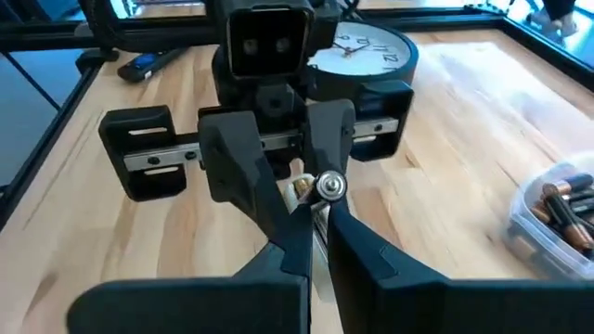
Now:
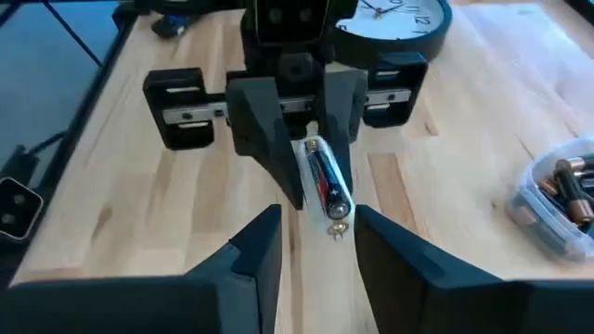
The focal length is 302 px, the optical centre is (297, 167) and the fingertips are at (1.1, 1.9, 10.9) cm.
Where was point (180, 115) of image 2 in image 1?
[145, 160]
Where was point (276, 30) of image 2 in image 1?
[251, 62]
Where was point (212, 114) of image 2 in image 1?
[182, 157]
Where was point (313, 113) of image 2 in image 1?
[296, 150]
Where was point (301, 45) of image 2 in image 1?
[279, 77]
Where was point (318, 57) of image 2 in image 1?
[299, 90]
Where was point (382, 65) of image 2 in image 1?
[367, 95]
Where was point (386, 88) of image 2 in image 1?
[372, 119]
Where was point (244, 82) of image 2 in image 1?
[219, 117]
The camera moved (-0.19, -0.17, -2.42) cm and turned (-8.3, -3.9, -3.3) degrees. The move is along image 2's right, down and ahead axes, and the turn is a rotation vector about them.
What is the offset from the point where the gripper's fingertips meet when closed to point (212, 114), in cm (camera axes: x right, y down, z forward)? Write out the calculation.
Match in image 1: (182, 157)
Lens distortion: small
With the camera's turn undone = (182, 157) rotated by (8.3, 3.9, 3.3) degrees = (205, 107)
Parallax in x = 205 - 212 = -7 px, too small to triangulate
Estimated depth ≈ 20.7 cm
Right of the camera = (x - centre x) · depth / focal length = (212 - 297) · 20.7 / 302 = -5.8 cm
Down from the camera = (y - centre y) · depth / focal length = (114 - 167) · 20.7 / 302 = -3.6 cm
Offset = (right, down, depth) - fingertips = (-5.8, -3.6, 20.7) - (1.1, 1.9, 10.9) = (-6.9, -5.5, 9.8) cm
Between the fingers? no
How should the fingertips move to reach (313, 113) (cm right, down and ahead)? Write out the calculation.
Match in image 1: (296, 150)
Lens distortion: small
With the camera's turn undone = (296, 150) rotated by (8.3, 3.9, 3.3) degrees = (319, 106)
Parallax in y = 106 - 113 = -7 px, too small to triangulate
Estimated depth ≈ 21.2 cm
Right of the camera = (x - centre x) · depth / focal length = (313 - 297) · 21.2 / 302 = 1.1 cm
Down from the camera = (y - centre y) · depth / focal length = (113 - 167) · 21.2 / 302 = -3.8 cm
Offset = (right, down, depth) - fingertips = (1.1, -3.8, 21.2) - (1.1, 1.9, 10.9) = (0.0, -5.7, 10.3) cm
Between the fingers? no
